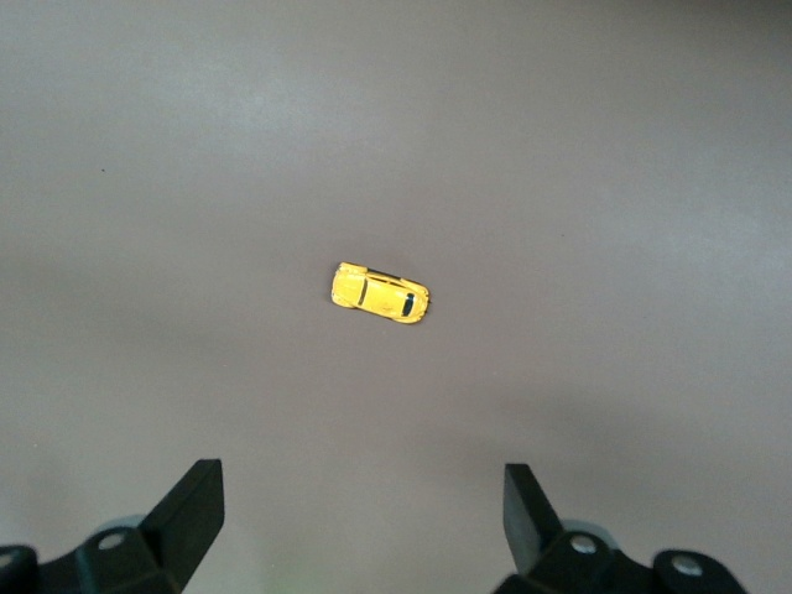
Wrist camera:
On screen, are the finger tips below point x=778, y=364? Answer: Yes.
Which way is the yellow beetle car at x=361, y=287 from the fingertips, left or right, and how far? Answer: Close to 26 mm left.
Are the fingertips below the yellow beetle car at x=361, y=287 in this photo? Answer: Yes.
